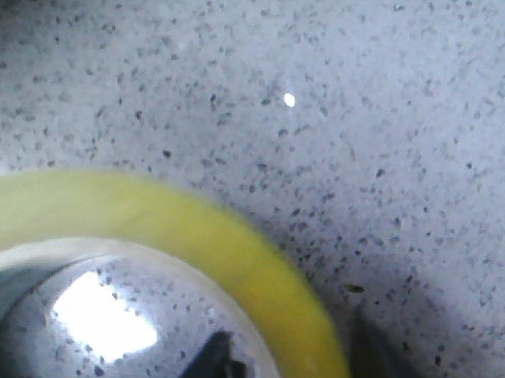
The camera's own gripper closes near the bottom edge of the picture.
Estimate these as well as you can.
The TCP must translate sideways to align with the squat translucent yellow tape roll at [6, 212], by 5.6 centimeters left.
